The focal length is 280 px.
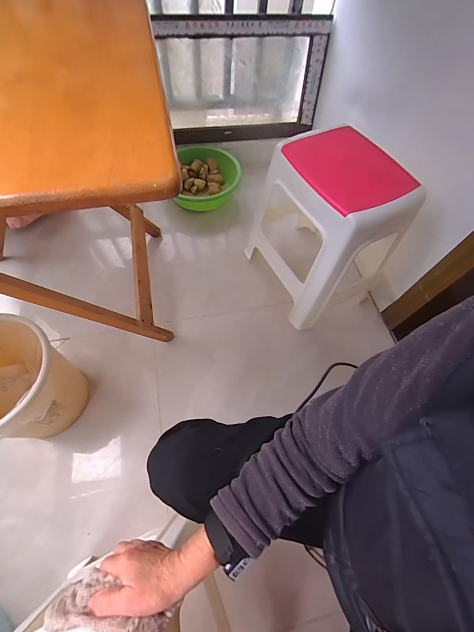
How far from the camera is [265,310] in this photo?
3.123ft

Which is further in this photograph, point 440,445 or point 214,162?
point 214,162

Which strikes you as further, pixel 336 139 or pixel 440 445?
pixel 336 139

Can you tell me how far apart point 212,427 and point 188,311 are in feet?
1.883

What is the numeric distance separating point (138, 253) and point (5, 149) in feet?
1.953

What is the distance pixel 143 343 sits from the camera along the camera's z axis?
875 mm

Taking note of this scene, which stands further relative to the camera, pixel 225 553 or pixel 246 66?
pixel 246 66

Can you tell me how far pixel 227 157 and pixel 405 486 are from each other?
130.3 centimetres

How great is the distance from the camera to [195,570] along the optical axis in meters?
0.312

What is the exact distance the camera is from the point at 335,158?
706 mm

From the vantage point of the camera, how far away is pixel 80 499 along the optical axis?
0.700 metres

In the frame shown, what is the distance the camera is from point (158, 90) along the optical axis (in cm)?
32.1

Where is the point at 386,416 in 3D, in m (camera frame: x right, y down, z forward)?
(0.127, 0.085, 0.237)

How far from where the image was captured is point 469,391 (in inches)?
6.64

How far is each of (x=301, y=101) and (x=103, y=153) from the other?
1.227 meters

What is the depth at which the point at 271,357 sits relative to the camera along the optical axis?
87.2 centimetres

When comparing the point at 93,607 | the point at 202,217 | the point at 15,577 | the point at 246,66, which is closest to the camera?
the point at 93,607

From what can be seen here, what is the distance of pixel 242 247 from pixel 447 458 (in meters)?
1.477

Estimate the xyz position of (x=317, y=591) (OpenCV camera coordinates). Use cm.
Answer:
(17.7, 60.5, 61.6)

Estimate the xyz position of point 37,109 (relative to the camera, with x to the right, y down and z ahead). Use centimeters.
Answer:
(-20.7, -21.4, 29.1)

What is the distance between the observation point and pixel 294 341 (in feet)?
2.917

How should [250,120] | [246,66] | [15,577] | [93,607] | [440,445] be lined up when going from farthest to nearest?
[250,120] → [246,66] → [15,577] → [93,607] → [440,445]

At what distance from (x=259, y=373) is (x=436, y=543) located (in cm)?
74.0
